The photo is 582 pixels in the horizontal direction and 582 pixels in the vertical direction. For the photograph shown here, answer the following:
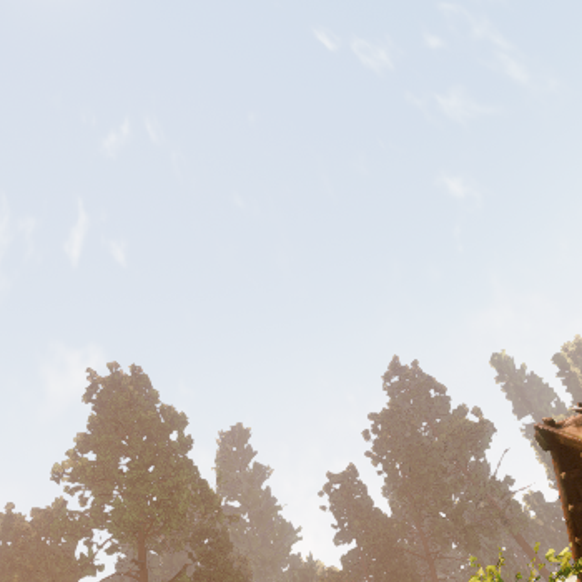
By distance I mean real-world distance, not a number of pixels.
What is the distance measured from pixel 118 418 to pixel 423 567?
4586 cm

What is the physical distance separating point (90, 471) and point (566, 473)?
2184 inches

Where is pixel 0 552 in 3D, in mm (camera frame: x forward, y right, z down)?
(60415, -32982, 30476)

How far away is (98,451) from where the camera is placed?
63.9 meters

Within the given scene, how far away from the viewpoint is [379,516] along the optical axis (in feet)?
224

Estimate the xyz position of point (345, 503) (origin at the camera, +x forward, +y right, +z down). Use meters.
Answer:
(71.56, 7.73, 30.23)

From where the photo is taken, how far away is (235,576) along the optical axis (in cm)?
5539

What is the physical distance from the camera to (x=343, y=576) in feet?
216

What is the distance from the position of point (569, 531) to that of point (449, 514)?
61751 mm

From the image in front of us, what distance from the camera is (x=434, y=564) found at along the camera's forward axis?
69.2m

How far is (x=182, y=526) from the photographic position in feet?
214

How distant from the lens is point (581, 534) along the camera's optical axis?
1466 cm

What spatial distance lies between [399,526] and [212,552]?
25.0 m

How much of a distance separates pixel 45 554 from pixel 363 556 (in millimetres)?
38840

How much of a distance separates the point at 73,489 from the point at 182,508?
656 inches

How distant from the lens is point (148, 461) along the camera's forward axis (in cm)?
5985

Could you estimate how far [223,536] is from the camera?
6044 cm

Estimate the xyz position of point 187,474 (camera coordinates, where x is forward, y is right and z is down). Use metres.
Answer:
(57.13, -11.16, 20.52)
